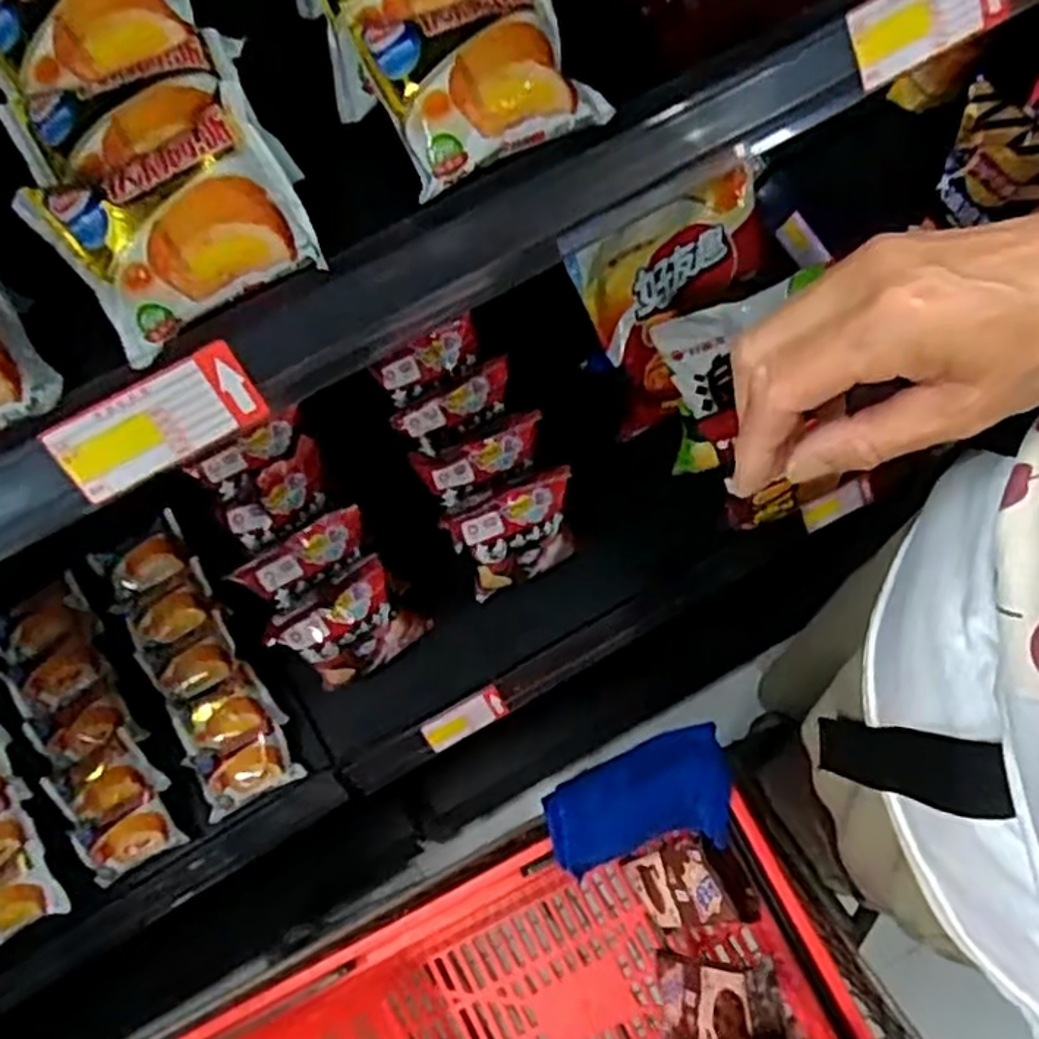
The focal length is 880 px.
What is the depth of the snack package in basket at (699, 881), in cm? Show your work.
Edge pixels: (668, 835), (717, 926)
Physical span ≈ 8.9 cm
Span in the image = √((717 − 668)² + (926 − 835)²) = 103 px
Distance = focal length × physical span / span in the image = 880 × 8.9 / 103 = 76.0 cm
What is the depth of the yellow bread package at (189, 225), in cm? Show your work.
Edge pixels: (19, 218), (245, 95)
Physical span ≈ 11.2 cm
Span in the image = √((245 − 19)² + (218 − 95)²) = 257 px
Distance = focal length × physical span / span in the image = 880 × 11.2 / 257 = 38.4 cm
